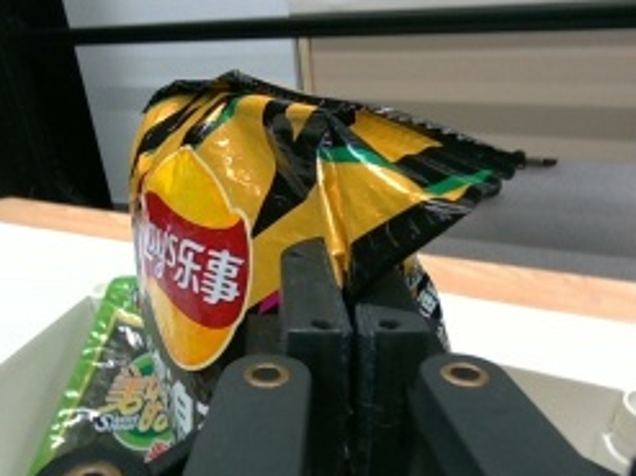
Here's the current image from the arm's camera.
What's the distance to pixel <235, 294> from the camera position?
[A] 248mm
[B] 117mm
B
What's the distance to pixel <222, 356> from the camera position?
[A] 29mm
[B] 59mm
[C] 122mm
C
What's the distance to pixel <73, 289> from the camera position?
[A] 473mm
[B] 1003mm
A
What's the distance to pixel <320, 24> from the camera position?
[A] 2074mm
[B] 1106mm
B
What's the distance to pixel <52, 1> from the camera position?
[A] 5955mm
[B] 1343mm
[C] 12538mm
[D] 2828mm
B
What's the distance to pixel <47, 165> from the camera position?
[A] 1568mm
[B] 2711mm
A
